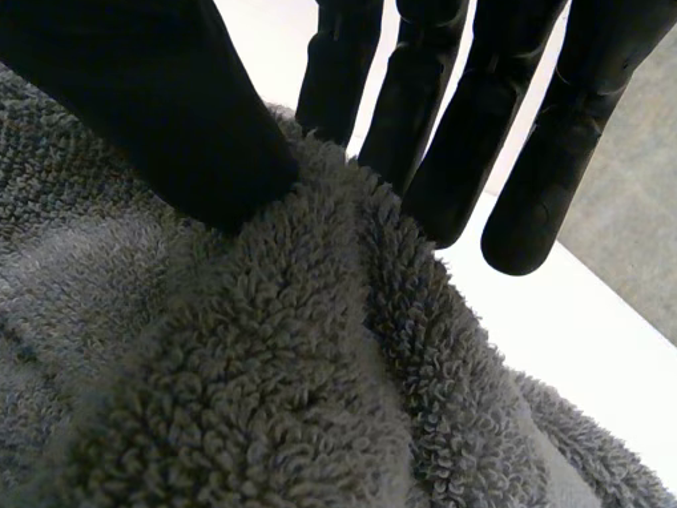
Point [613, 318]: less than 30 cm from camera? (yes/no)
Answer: no
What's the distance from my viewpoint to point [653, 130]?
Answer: It's about 69.4 cm away.
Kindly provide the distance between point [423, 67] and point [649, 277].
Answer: Estimated: 63.9 cm.
